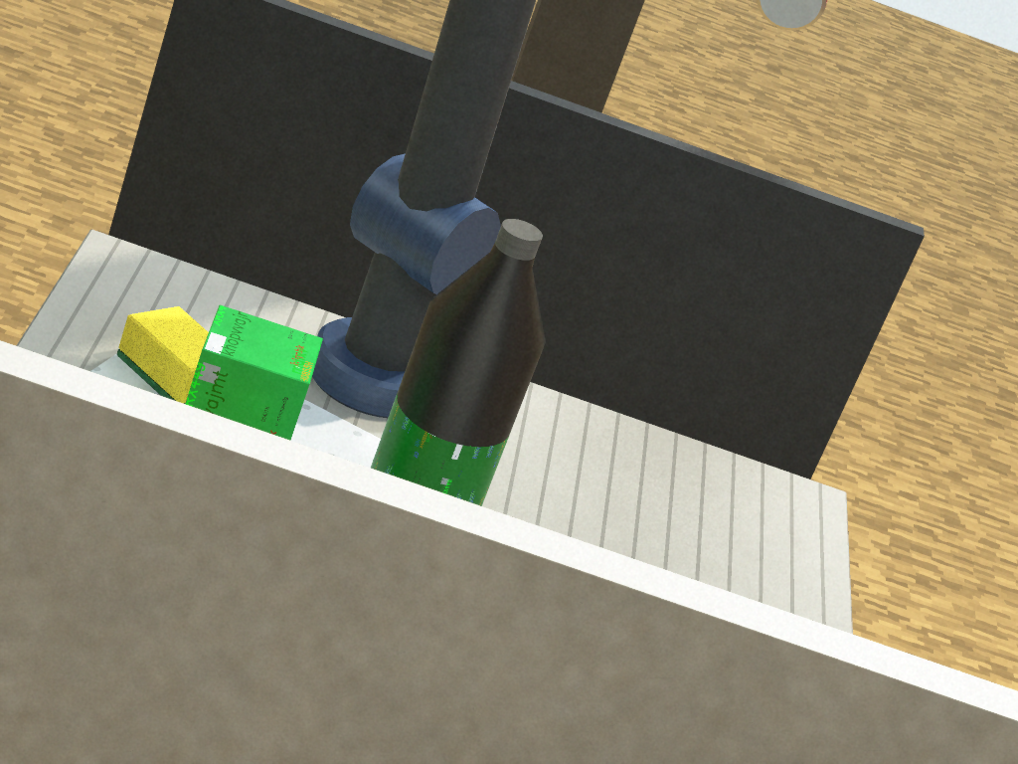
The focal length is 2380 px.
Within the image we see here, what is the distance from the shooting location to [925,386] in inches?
171.20

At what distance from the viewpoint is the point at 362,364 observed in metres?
2.01

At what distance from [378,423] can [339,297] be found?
0.39 m

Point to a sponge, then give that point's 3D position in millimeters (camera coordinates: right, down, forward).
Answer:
(163,349), at (-278, -26, 1917)

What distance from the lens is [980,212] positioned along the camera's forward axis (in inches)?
204.87

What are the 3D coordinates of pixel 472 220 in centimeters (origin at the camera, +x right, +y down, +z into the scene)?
(-3.0, -13.2, 194.2)

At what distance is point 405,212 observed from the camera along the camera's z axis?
1944mm

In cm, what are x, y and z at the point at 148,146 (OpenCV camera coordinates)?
(-35.0, -22.9, 231.4)

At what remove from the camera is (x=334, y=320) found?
205.9 centimetres

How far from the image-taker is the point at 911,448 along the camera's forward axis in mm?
4116

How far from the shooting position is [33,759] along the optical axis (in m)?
0.94

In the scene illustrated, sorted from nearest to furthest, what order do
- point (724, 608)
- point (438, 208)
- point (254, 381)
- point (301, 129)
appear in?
point (724, 608) < point (254, 381) < point (438, 208) < point (301, 129)

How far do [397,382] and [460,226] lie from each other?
155 mm

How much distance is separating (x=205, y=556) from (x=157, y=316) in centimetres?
108.9

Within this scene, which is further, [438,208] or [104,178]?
[104,178]

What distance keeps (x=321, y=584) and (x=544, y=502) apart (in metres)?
1.10

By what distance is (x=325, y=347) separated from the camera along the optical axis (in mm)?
2015

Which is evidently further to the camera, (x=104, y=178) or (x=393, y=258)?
(x=104, y=178)
